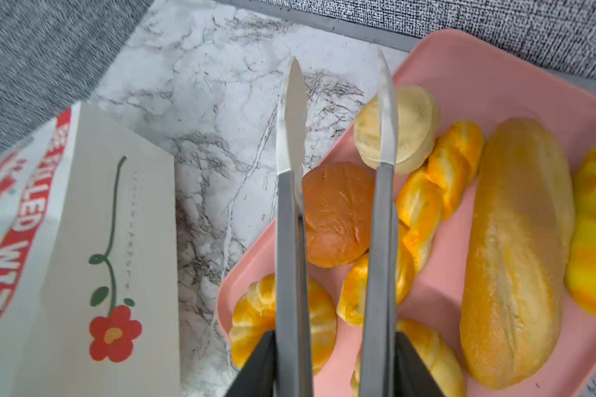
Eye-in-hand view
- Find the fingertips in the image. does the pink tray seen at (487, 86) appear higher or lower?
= higher
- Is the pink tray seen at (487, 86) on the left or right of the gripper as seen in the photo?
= right
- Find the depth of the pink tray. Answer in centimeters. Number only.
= 28.8
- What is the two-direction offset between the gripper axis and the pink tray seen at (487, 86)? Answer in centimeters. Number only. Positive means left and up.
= -15.4, +4.2
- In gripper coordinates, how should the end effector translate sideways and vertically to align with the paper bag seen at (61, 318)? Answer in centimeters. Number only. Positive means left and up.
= +19.1, -8.1
